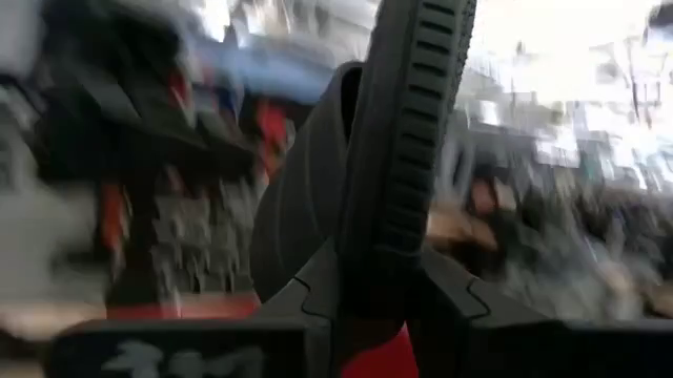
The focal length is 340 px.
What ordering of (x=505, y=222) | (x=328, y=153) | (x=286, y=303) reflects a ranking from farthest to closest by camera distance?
(x=505, y=222) → (x=328, y=153) → (x=286, y=303)

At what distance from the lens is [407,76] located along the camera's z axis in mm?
75

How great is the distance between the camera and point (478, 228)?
3280mm

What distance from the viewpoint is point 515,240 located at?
3.356 m

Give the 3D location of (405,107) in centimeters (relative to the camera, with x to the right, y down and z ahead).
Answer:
(1.5, -1.9, 7.6)

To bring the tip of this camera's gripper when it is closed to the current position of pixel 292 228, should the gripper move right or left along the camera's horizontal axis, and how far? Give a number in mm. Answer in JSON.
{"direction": "left", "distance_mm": 27}

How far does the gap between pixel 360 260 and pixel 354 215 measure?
1.1cm

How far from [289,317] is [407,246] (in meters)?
0.034

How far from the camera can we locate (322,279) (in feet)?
0.238

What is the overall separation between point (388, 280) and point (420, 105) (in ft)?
0.136

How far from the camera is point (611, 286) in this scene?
6.658 feet

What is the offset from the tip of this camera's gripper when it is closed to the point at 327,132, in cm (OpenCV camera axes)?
(-1.4, -3.8, 0.6)

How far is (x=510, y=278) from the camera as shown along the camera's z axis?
316.4cm

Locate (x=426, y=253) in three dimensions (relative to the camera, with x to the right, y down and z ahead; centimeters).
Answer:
(2.3, 1.6, 8.7)

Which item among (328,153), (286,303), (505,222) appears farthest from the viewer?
(505,222)

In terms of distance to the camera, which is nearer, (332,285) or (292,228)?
(332,285)

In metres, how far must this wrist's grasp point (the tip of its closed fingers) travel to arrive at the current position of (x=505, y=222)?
3.724

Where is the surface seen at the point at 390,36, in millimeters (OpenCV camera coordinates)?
(12, -35, 77)

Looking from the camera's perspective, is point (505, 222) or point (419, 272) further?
point (505, 222)

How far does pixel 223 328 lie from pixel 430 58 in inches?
2.68

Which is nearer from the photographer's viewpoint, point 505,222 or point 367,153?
point 367,153

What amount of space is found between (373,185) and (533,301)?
3.691 m

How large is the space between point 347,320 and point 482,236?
3474 mm

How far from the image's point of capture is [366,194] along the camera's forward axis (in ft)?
0.260

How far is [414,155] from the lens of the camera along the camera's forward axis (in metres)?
0.077

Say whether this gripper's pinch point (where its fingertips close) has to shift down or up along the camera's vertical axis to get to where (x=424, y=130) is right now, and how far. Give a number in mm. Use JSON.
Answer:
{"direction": "up", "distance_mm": 32}

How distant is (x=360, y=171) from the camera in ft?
0.261
